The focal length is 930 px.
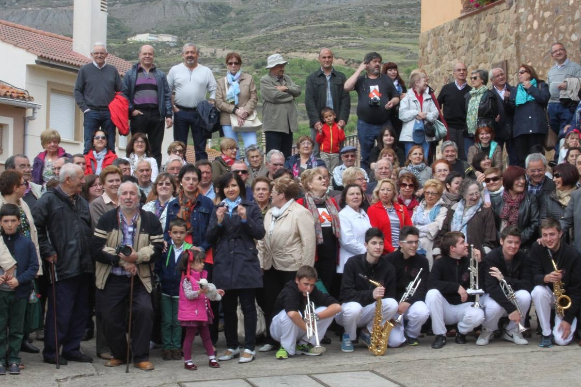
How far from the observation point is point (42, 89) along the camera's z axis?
30902 mm

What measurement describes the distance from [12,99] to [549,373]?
21285mm

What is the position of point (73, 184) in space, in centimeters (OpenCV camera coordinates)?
(-209, -9, 901)

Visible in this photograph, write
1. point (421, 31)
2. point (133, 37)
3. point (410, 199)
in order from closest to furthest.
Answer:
point (410, 199) < point (421, 31) < point (133, 37)

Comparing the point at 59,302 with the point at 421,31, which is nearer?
the point at 59,302

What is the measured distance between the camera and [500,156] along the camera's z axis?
12.6m

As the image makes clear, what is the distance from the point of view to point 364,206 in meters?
10.6

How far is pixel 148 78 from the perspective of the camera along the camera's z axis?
1309cm

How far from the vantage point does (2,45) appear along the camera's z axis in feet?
99.4

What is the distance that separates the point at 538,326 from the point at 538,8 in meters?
7.25

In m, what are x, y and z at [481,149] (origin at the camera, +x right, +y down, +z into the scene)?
(2.61, -0.60, 12.76)

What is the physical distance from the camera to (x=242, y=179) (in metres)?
10.2

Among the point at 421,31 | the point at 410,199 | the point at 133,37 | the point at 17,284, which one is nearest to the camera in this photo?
the point at 17,284

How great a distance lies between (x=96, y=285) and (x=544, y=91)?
7.27 metres

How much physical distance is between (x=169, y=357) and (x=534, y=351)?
142 inches

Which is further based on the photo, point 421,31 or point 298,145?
point 421,31

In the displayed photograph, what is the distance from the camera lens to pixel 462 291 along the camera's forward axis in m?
9.57

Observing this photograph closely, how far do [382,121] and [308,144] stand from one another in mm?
1572

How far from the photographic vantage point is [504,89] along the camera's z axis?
13.4m

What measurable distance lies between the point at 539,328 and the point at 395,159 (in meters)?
3.29

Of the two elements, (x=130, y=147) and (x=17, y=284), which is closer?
(x=17, y=284)

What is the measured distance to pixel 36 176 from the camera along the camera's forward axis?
11.7 meters

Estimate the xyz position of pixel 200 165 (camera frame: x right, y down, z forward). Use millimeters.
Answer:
(-1000, -308, 10398)
